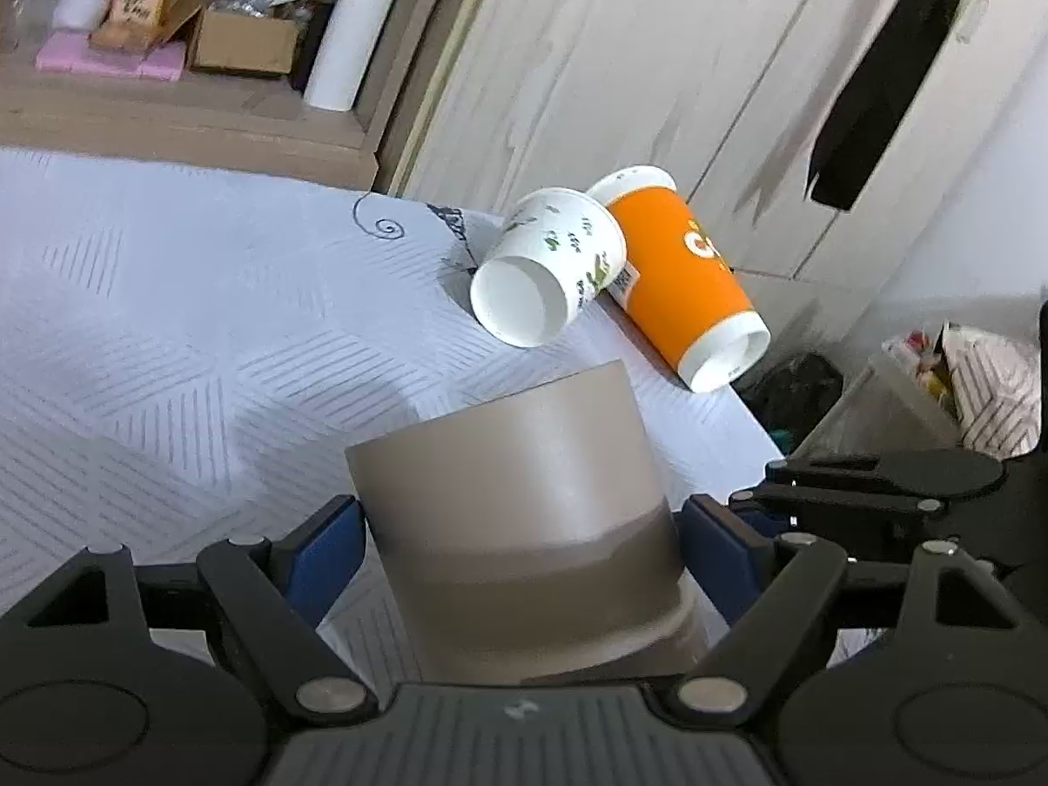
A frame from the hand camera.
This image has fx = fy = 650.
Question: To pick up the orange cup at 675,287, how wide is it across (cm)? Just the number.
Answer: 7

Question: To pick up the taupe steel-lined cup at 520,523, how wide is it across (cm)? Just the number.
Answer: 6

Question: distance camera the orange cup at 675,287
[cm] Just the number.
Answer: 37

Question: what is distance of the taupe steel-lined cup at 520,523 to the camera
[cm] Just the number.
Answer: 12

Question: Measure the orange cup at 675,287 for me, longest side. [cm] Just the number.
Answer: 15

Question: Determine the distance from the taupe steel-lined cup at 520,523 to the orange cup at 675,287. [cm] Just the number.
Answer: 28

